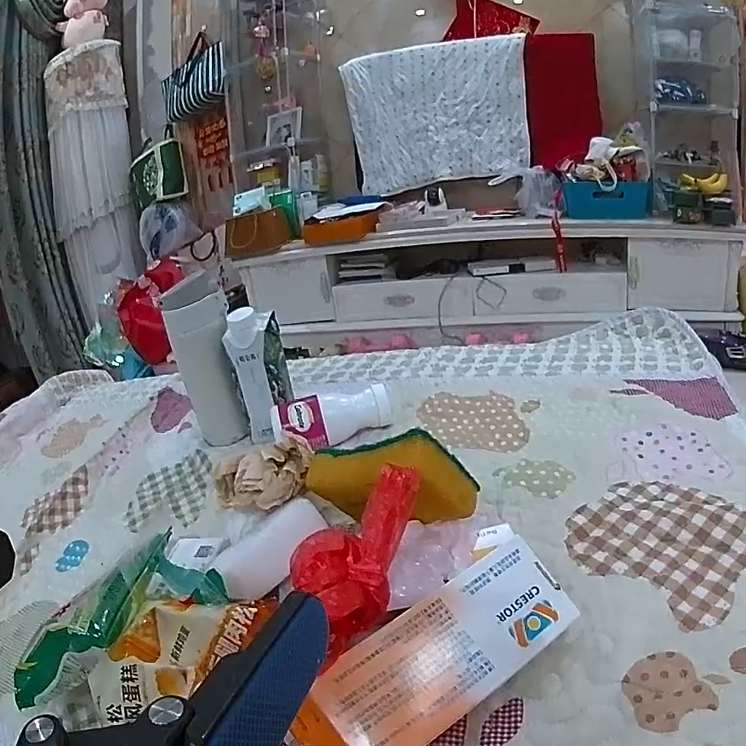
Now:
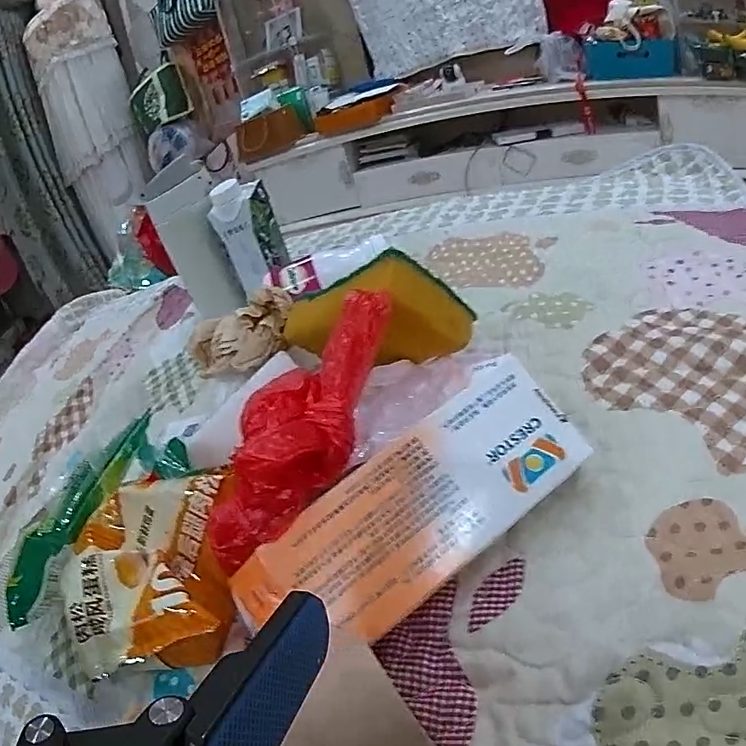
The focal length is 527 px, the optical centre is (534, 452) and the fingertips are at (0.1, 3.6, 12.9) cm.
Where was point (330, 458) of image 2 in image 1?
[370, 612]
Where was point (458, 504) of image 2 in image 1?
[473, 655]
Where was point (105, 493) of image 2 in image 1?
[135, 605]
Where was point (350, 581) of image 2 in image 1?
[384, 712]
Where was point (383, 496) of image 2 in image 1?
[412, 645]
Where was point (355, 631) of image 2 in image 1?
out of view
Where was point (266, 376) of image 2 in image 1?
[298, 525]
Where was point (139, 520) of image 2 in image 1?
[173, 637]
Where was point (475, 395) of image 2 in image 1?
[487, 565]
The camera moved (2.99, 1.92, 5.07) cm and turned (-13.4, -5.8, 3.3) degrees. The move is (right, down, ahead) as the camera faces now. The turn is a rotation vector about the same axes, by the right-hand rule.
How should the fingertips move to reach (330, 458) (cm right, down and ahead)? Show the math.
In image 1: (370, 612)
Lens distortion: noticeable, but triangulation still works here
Corrected for the turn = (370, 612) rotated by (13.4, 5.8, -3.3) degrees = (438, 489)
Disparity in x = 438 - 330 = 108 px
Pixels from centre = 438 - 534 = -96 px
Depth = (focal length * move right - pixels from centre * move ahead) / disparity = (527 * 2.99 - (-96) * 5.07) / 108 = (1575.73 - (-486.72)) / 108 = 2062.45 / 108 = 19.1 cm
Right of the camera ~ -7.8 cm
Down from the camera ~ 0.2 cm
From the fingertips = (right, down, depth) - fingertips = (-7.8, 0.2, 19.1) - (0.1, 3.6, 12.9) = (-7.9, -3.4, 6.2) cm
If I closed now, would that point be between the fingertips? no
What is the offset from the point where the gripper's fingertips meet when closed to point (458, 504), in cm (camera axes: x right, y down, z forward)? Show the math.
In image 1: (473, 655)
Lens distortion: small
Corrected for the turn = (473, 655) rotated by (13.4, 5.8, -3.3) degrees = (536, 524)
Disparity in x = 536 - 458 = 78 px
Pixels from centre = 536 - 534 = 2 px
Depth = (focal length * move right - pixels from centre * move ahead) / disparity = (527 * 2.99 - 2 * 5.07) / 78 = (1575.73 - 10.14) / 78 = 1565.59 / 78 = 20.1 cm
Right of the camera = (x - centre x) * depth / focal length = (458 - 534) * 20.1 / 527 = -2.9 cm
Down from the camera = (y - centre y) * depth / focal length = (504 - 452) * 20.1 / 527 = 2.0 cm
From the fingertips = (right, down, depth) - fingertips = (-2.9, 2.0, 20.1) - (0.1, 3.6, 12.9) = (-3.0, -1.6, 7.2) cm
If I closed now, would that point be between the fingertips? no
